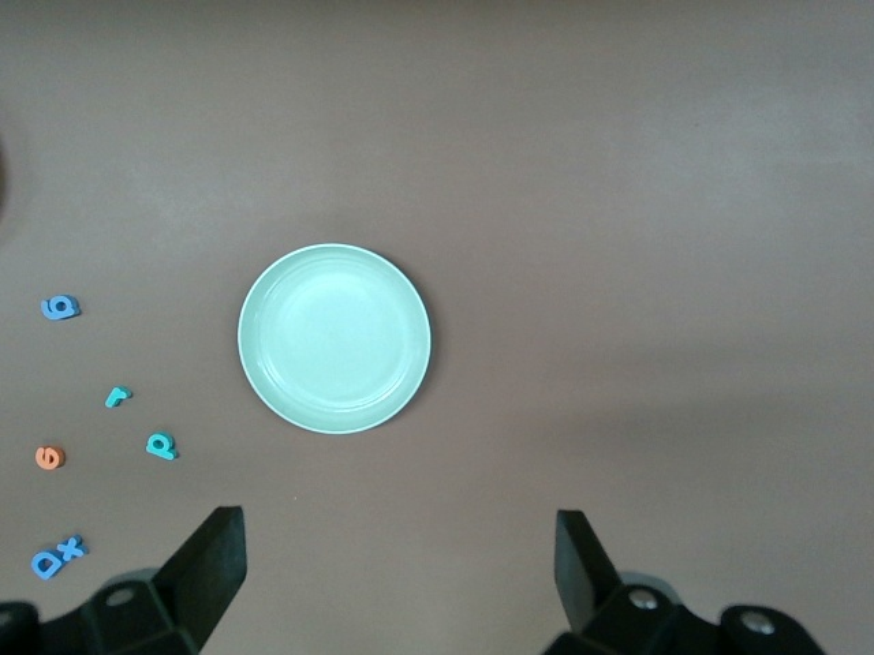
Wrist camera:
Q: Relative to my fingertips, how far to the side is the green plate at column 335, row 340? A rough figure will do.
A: 10 centimetres left
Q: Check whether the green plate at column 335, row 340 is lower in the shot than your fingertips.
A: no
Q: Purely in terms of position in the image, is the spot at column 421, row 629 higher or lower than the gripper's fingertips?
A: lower
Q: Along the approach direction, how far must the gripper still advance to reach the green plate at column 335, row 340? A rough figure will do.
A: around 40 centimetres
